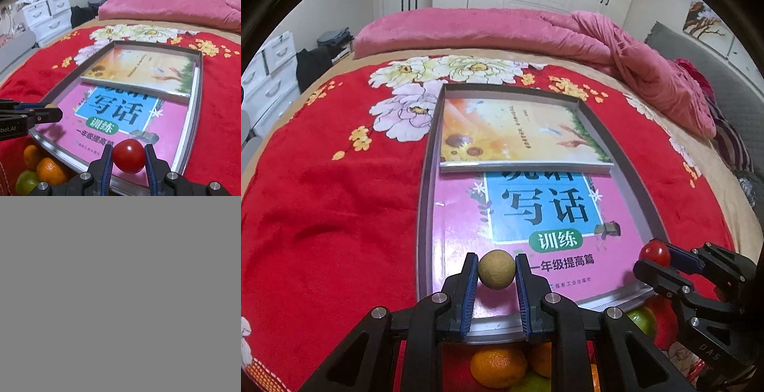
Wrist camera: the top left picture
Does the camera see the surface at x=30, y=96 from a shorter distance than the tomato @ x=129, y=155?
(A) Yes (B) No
B
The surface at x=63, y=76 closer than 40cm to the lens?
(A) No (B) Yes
B
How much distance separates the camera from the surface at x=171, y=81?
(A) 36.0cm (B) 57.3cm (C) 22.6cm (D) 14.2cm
C
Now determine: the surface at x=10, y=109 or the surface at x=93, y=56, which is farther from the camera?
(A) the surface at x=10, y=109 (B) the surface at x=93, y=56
B
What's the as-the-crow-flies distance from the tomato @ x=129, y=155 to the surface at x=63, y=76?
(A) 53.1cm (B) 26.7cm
B
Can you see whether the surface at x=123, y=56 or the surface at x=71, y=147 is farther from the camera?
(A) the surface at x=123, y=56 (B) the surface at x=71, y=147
A
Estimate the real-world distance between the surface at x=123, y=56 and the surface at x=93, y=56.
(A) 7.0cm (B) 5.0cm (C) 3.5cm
A
